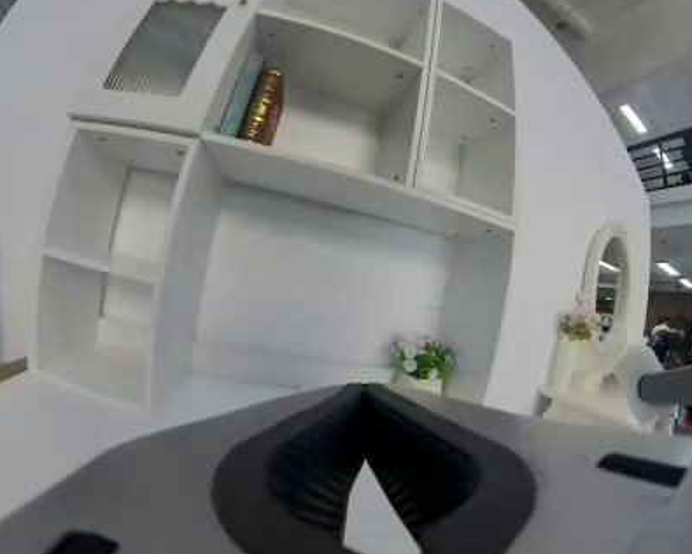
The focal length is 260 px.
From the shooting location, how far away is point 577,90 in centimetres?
94.8

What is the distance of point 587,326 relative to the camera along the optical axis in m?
0.836

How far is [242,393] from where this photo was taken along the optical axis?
58.0 centimetres

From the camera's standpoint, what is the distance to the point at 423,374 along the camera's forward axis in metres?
0.620

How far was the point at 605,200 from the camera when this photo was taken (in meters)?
1.011

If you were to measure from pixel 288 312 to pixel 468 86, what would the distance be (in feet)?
2.364

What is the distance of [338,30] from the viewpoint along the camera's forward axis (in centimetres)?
42.7

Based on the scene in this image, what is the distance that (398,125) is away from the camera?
1.851 ft

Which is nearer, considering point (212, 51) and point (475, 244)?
point (212, 51)

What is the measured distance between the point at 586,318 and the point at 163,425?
1.371 m

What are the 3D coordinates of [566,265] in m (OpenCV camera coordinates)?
(0.942, -0.036, 0.924)

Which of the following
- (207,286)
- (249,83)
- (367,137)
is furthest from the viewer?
(367,137)

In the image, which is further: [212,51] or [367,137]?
[367,137]

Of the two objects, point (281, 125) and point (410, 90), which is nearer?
point (410, 90)

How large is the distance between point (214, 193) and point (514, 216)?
2.278ft

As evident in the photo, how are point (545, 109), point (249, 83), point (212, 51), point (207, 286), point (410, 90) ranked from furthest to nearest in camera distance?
1. point (545, 109)
2. point (207, 286)
3. point (410, 90)
4. point (249, 83)
5. point (212, 51)

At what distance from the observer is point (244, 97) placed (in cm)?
45.8

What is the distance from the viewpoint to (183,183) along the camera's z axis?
385 mm

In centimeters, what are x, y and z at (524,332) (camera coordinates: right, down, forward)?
(66.9, 21.8, 87.1)

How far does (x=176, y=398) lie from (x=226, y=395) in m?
0.113

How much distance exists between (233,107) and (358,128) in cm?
35.5

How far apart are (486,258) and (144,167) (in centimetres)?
90.0

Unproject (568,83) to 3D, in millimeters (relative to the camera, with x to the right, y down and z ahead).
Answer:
(1181, -1025, 926)
